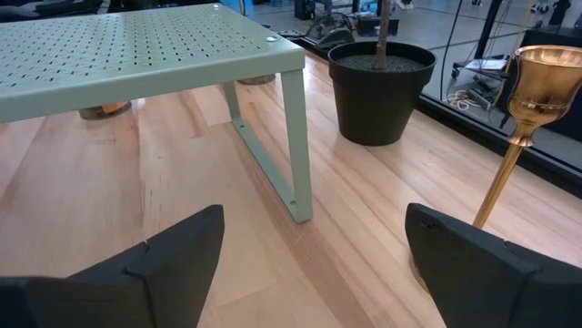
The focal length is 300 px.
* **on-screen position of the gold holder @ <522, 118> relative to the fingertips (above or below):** above
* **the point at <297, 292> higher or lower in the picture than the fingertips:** lower
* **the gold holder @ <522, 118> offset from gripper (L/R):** 10 centimeters right
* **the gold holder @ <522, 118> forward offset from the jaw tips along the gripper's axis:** 4 centimeters
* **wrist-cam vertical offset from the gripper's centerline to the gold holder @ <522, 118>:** 3 centimeters up
